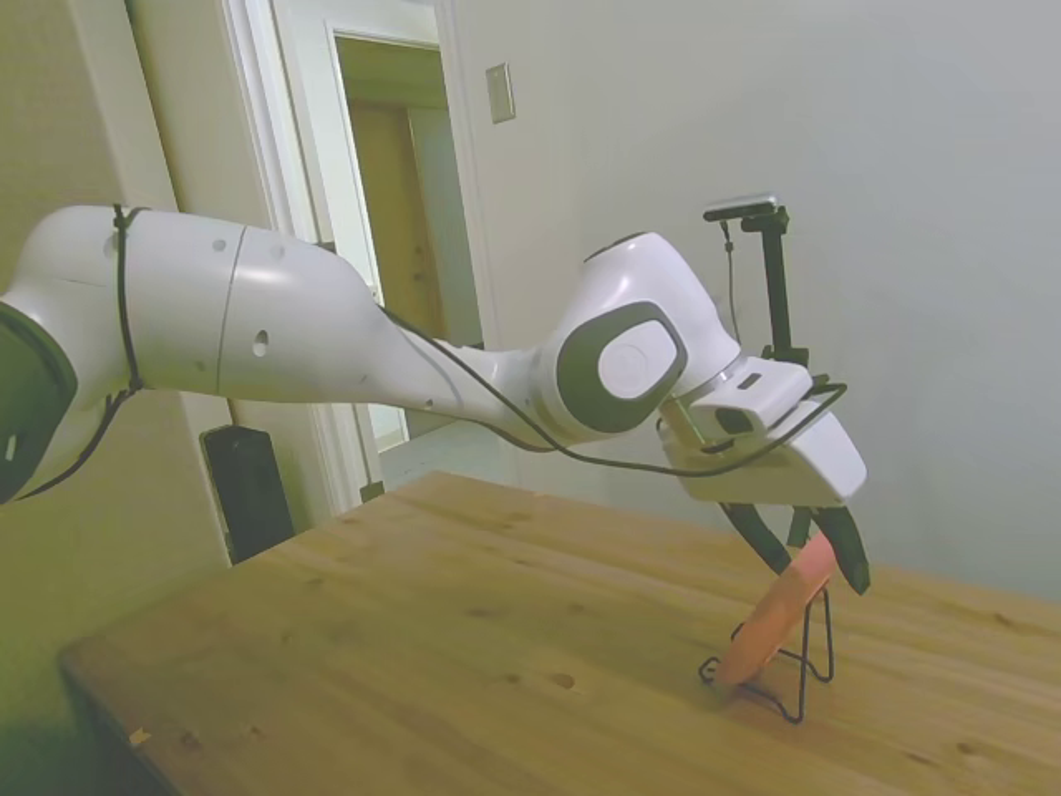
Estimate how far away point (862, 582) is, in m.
0.528
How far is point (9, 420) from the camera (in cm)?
30.0
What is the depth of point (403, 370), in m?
0.509
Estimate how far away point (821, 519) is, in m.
0.512
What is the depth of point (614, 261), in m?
0.498
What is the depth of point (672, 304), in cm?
49.9
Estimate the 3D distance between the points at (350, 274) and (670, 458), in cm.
36.0
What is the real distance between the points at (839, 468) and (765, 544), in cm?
16.3
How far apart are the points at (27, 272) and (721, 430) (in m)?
0.455
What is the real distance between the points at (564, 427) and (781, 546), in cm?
27.3
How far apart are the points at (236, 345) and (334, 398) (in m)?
0.079
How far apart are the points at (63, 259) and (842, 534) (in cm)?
55.6
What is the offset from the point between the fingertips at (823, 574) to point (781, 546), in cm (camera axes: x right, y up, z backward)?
-2.3, 1.7, -3.6
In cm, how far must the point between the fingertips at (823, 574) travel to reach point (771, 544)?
5.1
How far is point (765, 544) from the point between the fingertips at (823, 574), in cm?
5.4
